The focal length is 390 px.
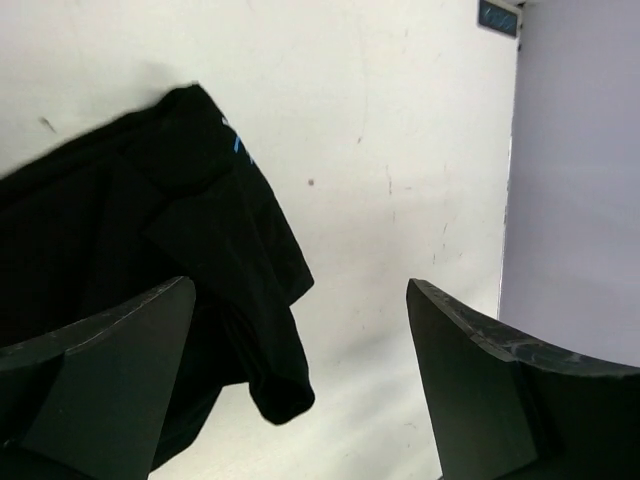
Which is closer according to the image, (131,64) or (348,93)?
(131,64)

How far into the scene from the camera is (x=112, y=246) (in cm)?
24.9

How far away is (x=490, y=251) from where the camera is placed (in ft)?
1.989

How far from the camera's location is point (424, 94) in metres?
0.452

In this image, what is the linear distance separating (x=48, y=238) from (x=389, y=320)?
36.2 cm

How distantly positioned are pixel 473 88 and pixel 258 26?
0.325 meters

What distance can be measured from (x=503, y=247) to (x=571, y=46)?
1.017ft

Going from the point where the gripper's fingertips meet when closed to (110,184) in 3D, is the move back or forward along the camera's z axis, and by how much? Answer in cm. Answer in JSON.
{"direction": "forward", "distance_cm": 9.3}

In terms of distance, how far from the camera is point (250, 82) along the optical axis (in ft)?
1.032

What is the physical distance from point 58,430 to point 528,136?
28.22 inches

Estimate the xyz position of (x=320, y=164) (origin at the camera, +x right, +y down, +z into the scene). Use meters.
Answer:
(0.008, -0.075, 0.372)

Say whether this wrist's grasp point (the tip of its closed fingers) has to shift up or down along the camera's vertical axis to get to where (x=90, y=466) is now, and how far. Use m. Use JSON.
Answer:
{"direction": "down", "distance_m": 0.032}

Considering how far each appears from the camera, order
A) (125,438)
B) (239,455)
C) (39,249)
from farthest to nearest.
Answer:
(239,455) → (39,249) → (125,438)

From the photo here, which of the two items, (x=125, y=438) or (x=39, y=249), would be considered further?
(x=39, y=249)

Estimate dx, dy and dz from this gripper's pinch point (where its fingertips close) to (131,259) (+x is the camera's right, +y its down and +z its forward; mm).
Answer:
(-113, -6, 107)

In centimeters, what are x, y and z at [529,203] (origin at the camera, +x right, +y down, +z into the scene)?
(36.1, -6.7, 64.8)

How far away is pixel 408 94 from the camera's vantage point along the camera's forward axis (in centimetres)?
43.4

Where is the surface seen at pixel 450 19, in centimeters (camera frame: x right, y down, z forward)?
(16.4, -26.6, 46.1)

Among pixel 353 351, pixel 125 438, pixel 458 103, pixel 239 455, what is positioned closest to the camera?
pixel 125 438

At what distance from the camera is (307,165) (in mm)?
362

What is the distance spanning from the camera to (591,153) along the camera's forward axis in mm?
572

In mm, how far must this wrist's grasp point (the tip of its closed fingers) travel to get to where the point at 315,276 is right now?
241

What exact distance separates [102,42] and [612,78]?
631mm

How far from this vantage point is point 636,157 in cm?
53.4

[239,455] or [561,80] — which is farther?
[561,80]

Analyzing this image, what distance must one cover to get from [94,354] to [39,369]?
1.6 centimetres

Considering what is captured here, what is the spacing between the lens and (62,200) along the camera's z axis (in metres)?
0.230
